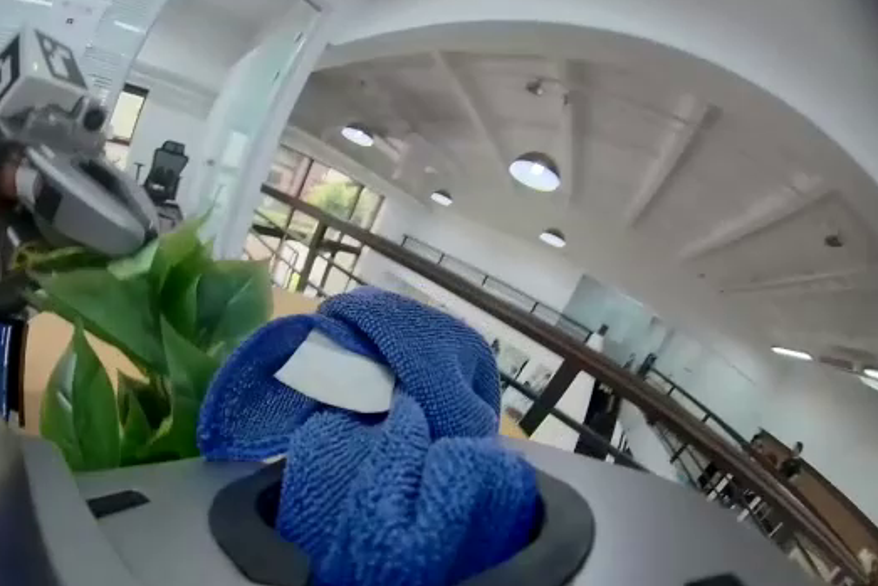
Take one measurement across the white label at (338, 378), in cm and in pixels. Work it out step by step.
Actual size ≈ 1.7 cm
Endpoints: (326, 403), (352, 352)
Size in pixels = √((352 − 326)² + (403 − 352)²) = 57 px
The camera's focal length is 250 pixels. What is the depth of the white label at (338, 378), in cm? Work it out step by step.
Depth = focal length × actual size / size in pixels = 250 × 1.7 / 57 = 7.5 cm
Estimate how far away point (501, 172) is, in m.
4.766
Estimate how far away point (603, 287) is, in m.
4.750
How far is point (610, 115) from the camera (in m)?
2.179
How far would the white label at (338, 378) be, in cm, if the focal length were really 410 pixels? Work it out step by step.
Depth = focal length × actual size / size in pixels = 410 × 1.7 / 57 = 12.2 cm
